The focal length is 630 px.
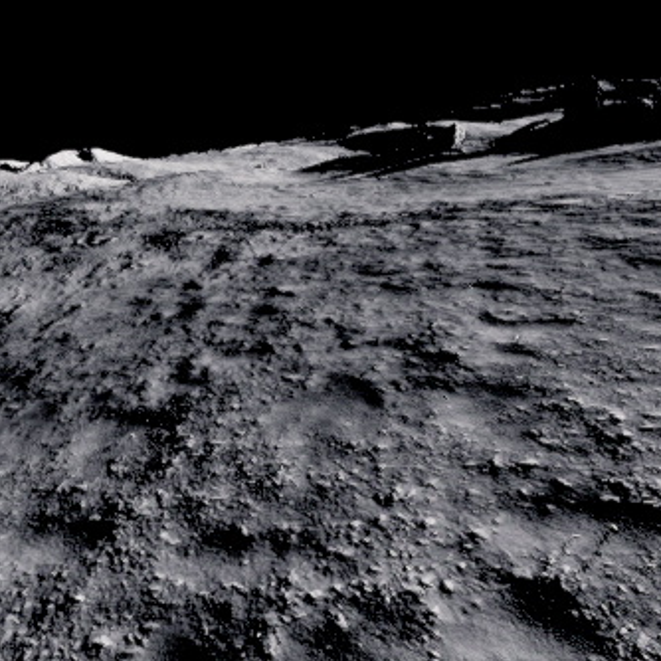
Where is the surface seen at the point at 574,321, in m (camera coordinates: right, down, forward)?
(3.13, -0.15, 8.08)

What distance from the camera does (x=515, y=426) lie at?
18.9ft

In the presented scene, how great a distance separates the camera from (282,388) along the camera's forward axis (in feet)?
25.3

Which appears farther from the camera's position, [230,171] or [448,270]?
[230,171]

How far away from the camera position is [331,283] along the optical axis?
1257 cm

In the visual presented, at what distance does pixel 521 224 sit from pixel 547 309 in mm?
7295

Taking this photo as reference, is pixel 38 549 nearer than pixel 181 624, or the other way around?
pixel 181 624

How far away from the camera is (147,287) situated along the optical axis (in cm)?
1570

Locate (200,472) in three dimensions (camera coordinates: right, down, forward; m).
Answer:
(-1.19, 1.27, 6.11)

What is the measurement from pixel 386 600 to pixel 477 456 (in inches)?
69.5

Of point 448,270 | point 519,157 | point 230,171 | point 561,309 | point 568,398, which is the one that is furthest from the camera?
point 230,171

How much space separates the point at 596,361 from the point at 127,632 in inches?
200

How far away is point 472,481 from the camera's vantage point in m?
5.08

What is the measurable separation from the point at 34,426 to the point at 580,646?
6851mm

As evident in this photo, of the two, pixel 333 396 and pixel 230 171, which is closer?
pixel 333 396

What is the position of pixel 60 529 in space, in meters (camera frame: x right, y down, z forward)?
(-2.26, 1.63, 5.63)

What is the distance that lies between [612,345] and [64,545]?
19.0 feet

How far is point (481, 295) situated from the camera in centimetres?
985

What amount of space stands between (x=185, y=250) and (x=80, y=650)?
1727cm

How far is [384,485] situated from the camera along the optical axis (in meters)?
5.25

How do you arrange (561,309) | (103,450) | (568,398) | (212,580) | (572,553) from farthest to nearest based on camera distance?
(561,309)
(103,450)
(568,398)
(212,580)
(572,553)

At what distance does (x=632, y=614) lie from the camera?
362 centimetres

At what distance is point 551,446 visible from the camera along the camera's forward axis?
17.6ft
